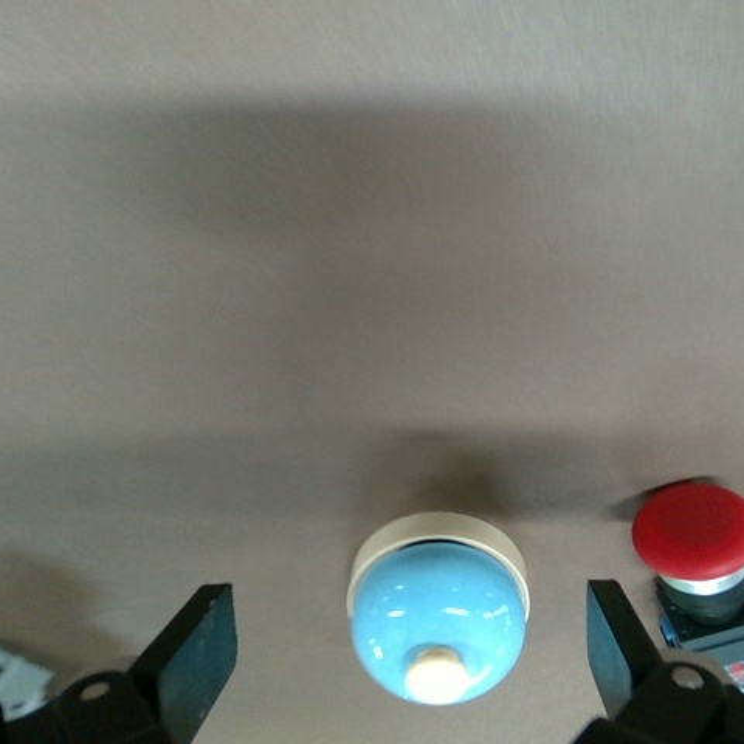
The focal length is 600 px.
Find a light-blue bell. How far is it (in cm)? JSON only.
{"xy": [439, 608], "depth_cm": 18.4}
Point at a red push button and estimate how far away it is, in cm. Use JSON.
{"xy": [699, 535], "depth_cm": 17.9}
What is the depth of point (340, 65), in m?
0.150
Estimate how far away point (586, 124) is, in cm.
15.5
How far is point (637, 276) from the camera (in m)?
0.171
